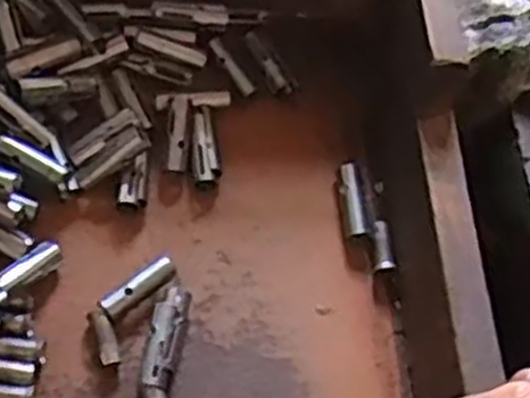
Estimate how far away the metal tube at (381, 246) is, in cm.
40.1
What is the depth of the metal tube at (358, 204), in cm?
40.7
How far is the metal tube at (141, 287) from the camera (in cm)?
38.0
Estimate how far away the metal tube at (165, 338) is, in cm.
37.1
